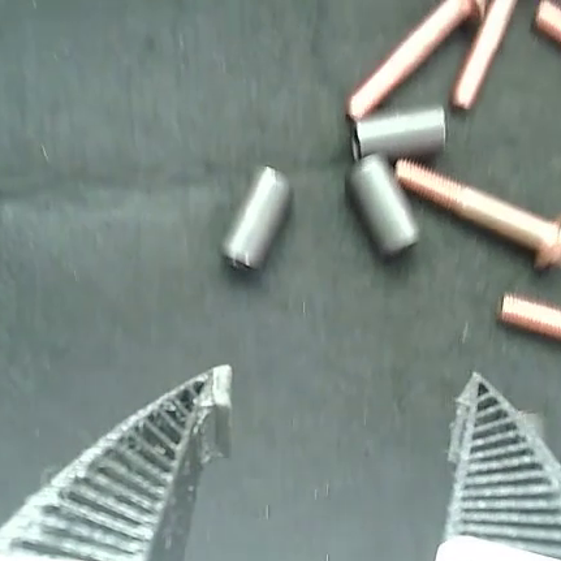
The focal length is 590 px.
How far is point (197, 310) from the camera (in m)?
0.220
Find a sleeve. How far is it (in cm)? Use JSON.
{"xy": [257, 215], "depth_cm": 20.8}
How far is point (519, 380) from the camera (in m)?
0.217
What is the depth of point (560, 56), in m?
0.232
